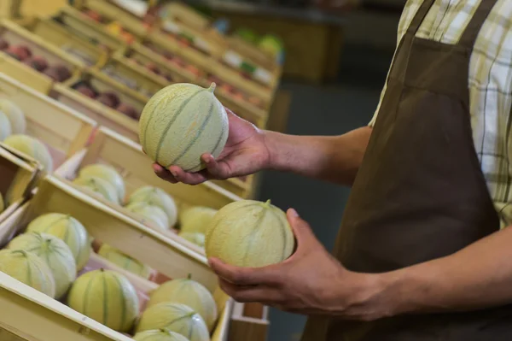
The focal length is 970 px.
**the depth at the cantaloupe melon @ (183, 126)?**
approx. 1.40 metres

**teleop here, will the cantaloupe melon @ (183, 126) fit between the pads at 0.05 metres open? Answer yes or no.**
no

